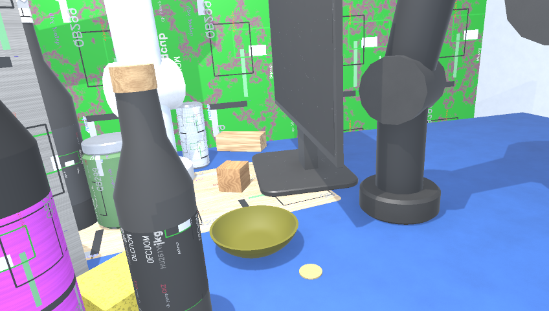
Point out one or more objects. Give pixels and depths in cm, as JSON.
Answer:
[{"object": "bottle", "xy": [156, 201], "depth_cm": 24.7}, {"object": "bowl", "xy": [254, 230], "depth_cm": 46.4}, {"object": "monitor", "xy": [307, 98], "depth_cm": 52.8}, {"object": "block", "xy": [233, 176], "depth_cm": 58.9}]

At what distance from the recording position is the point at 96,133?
1014mm

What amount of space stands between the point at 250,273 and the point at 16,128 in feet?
0.850

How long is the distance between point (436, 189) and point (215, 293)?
31.8cm

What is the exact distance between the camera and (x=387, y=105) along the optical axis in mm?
429

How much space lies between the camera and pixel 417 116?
1.433 ft

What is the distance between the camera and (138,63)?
56.5 centimetres

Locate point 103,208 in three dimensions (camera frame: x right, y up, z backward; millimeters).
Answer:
(-239, -74, -488)

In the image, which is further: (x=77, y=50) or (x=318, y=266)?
(x=77, y=50)

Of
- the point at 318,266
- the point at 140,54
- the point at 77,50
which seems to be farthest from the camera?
the point at 77,50

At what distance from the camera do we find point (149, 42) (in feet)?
1.869

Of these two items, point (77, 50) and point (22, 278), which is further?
point (77, 50)

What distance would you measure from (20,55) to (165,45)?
2.340ft

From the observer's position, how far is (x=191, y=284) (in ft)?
0.915

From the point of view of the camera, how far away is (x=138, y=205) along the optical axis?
0.807 feet

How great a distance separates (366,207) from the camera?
19.12 inches

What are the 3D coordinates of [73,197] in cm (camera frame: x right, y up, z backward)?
(-28.2, -5.9, -49.1)

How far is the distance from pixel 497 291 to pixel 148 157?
0.339 metres
